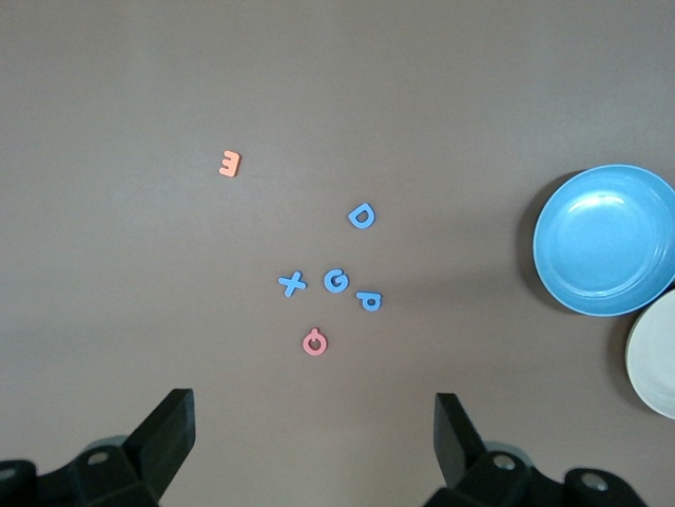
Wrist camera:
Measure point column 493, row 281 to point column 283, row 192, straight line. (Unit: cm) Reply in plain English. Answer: It's about 31.9 centimeters.
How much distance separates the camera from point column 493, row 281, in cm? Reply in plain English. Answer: Close to 57.8 centimeters.
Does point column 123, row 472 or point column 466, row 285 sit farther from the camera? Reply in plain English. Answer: Point column 466, row 285 is deeper.
